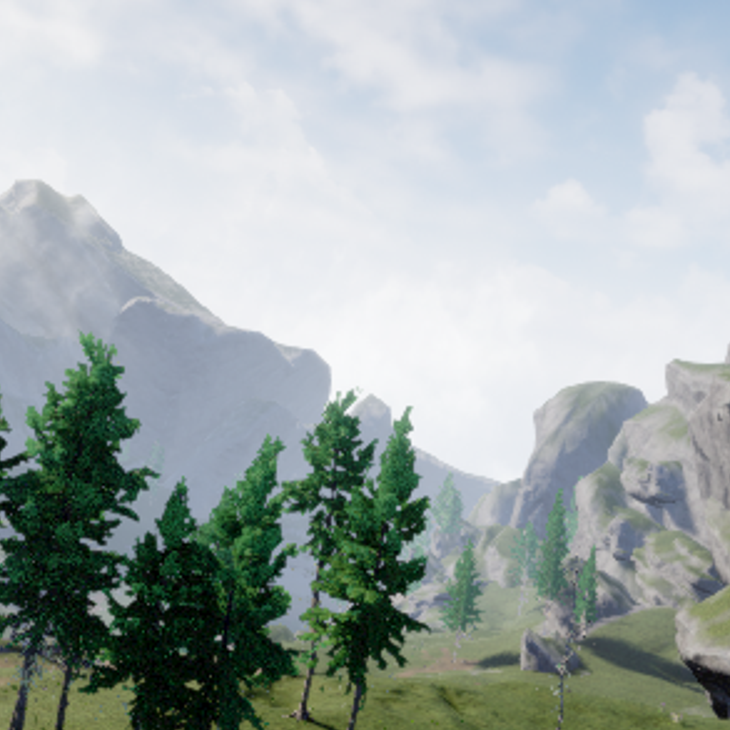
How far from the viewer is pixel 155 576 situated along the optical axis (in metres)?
26.3

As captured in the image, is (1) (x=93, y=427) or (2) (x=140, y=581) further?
(1) (x=93, y=427)

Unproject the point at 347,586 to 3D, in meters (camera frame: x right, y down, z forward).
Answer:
(-0.81, 8.11, 30.88)

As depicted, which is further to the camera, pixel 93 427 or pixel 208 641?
pixel 93 427

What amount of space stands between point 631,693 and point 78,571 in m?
59.9

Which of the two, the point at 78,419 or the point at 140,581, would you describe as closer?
the point at 140,581

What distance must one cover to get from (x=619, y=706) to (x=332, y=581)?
2218 centimetres

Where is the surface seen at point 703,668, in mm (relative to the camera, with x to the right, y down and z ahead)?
(22463, 20050, 57726)

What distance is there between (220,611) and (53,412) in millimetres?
9100

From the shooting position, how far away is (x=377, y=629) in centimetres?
2998

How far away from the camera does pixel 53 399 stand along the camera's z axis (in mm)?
28021

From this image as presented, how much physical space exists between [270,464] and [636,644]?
6938cm

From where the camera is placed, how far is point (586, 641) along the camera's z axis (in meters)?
84.7

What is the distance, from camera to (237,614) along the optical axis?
82.3 feet

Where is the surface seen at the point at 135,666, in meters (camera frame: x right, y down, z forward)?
(-7.01, 8.93, 24.76)

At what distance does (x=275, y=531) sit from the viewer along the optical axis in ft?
82.1

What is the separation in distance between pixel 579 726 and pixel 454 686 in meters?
6.21

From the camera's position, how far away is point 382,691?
40.9 m

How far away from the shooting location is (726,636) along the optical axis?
56963 mm

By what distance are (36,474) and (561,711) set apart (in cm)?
2647

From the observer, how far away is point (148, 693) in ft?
78.0
